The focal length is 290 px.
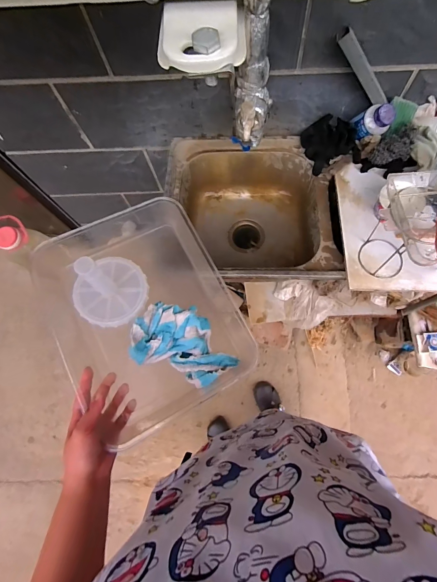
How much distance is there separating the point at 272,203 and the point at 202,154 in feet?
0.816

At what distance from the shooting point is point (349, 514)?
225 mm

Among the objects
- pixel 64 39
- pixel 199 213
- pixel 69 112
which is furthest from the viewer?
pixel 199 213

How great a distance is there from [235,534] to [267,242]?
711 mm

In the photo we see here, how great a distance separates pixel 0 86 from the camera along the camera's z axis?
63.3 cm

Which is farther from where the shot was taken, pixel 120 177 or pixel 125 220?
pixel 125 220

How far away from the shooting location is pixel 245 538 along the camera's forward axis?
0.777 feet

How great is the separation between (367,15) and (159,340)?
67.7cm

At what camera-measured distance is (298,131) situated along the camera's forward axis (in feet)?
2.375

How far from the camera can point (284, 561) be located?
0.211 metres

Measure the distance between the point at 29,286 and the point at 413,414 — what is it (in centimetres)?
163.9

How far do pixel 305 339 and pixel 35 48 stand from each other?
1.178 meters

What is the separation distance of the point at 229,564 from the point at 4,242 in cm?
123.1

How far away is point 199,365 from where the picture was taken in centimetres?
49.1

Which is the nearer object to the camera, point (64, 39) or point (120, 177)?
point (64, 39)

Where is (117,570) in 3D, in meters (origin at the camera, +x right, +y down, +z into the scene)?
(-0.080, 0.224, 0.262)

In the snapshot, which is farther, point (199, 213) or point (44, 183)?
point (44, 183)

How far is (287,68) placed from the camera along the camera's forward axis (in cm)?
58.3

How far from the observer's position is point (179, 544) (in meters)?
0.256

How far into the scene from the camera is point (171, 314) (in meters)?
0.498

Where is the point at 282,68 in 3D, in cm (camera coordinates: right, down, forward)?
(13.9, -47.7, 58.4)

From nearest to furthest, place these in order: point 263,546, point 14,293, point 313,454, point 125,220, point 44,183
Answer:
point 263,546 → point 313,454 → point 44,183 → point 125,220 → point 14,293

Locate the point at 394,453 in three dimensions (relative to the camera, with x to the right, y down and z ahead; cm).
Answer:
(65.5, 59.0, 109.1)
